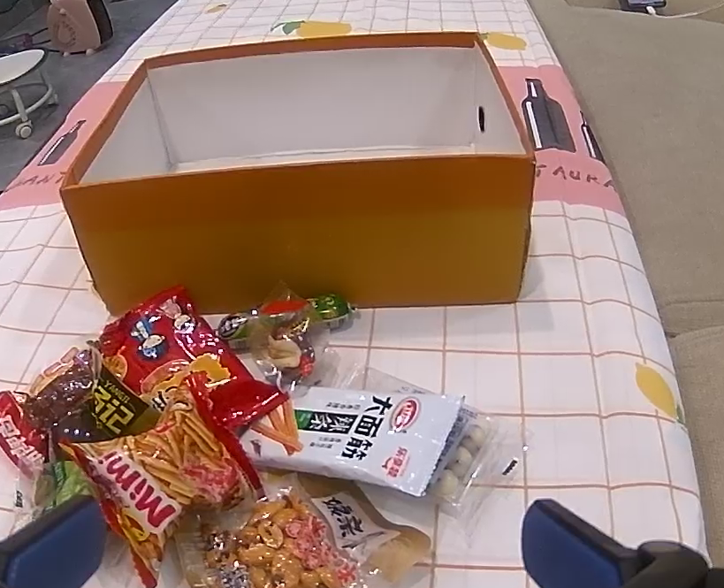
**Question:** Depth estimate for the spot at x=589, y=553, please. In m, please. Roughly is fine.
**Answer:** 0.10 meters

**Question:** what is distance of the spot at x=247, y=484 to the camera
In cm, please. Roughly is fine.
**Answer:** 33 centimeters

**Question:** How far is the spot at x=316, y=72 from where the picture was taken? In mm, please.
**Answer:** 552 millimeters

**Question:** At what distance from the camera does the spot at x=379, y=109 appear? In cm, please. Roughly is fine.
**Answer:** 58 centimeters

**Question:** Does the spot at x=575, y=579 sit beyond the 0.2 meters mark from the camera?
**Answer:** no

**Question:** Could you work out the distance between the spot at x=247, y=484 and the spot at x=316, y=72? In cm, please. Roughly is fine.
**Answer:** 37 centimeters

